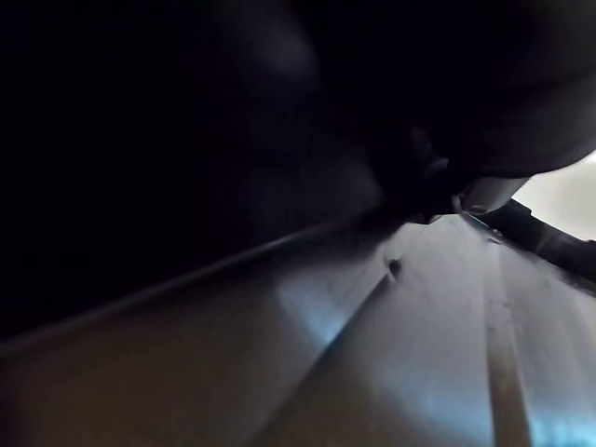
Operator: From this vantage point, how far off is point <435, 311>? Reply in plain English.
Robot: The distance between the lens and point <435, 311> is 11.0 cm.
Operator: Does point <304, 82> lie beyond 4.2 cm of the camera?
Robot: Yes
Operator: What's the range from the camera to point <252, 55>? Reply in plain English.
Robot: The camera sees point <252, 55> at a depth of 7.1 cm.
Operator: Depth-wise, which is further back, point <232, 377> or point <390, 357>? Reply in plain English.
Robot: Measured from the camera, the farther of point <232, 377> and point <390, 357> is point <390, 357>.
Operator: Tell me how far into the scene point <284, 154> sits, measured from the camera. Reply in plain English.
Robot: Point <284, 154> has a depth from the camera of 8.7 cm.
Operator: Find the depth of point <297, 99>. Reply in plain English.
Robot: Point <297, 99> is at a depth of 8.2 cm.
